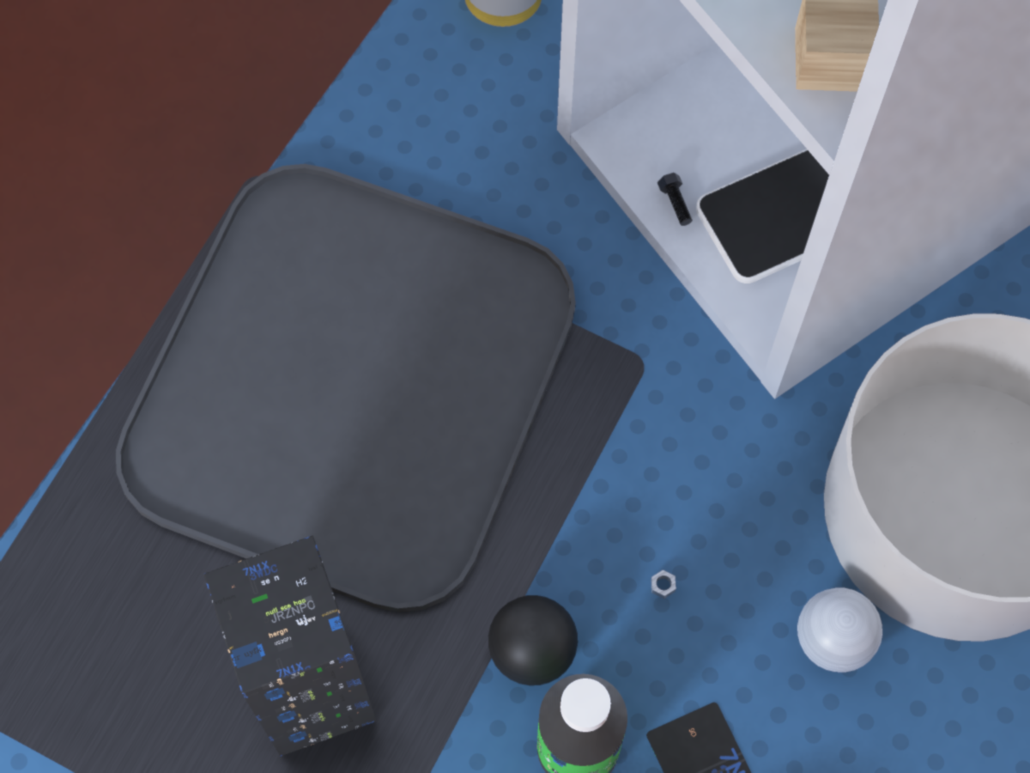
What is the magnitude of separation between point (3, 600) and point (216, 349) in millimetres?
233

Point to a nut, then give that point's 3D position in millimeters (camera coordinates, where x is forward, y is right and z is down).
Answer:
(666, 576), at (1321, 106, 133)

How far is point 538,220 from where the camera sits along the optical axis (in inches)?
56.27

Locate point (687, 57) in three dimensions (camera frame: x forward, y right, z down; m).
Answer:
(1.454, 0.132, -0.253)

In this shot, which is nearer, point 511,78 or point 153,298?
point 511,78

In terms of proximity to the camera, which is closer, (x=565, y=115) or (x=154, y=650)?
(x=154, y=650)

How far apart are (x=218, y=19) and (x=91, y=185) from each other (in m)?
0.26

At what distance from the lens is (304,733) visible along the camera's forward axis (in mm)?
1244

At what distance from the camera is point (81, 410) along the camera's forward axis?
6.887ft

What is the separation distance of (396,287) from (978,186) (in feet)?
1.41

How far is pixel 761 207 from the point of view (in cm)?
140.6

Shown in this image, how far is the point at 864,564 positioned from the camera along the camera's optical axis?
128.0 centimetres

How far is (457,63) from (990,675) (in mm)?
610

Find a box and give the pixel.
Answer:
[290, 646]

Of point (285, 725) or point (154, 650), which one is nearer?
point (285, 725)

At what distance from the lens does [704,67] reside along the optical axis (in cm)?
145.9

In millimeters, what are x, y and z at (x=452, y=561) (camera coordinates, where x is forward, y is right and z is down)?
(1328, -44, 122)

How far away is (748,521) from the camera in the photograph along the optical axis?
134.3cm

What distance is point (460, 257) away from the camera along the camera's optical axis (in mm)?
1414
